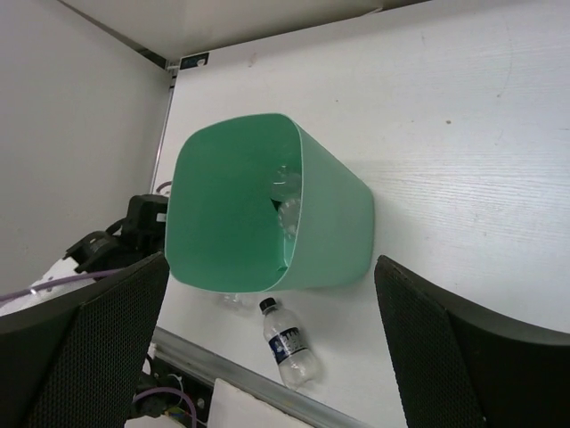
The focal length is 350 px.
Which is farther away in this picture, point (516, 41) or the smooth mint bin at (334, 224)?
point (516, 41)
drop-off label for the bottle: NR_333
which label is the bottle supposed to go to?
NR_333
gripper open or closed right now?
open
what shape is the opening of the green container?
square with rounded corners
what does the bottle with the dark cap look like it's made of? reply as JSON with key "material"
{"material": "clear plastic"}
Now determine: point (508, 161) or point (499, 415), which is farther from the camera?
point (508, 161)
